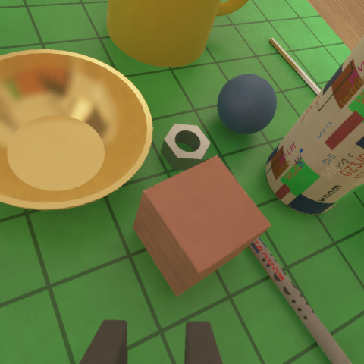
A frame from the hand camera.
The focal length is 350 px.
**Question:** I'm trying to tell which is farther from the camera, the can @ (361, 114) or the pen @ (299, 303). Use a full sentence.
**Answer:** In this photo, of the can @ (361, 114) and the pen @ (299, 303), the more distant one is the pen.

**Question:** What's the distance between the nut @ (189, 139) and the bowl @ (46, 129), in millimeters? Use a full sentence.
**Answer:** The Euclidean distance from the nut @ (189, 139) to the bowl @ (46, 129) measures 86 mm.

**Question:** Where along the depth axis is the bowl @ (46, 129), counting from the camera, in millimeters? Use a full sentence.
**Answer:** Along the camera's viewing axis, the bowl @ (46, 129) is 206 mm out.

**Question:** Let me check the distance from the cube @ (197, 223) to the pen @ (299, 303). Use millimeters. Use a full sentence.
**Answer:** A string stretched from the cube @ (197, 223) to the pen @ (299, 303) would measure 79 mm.

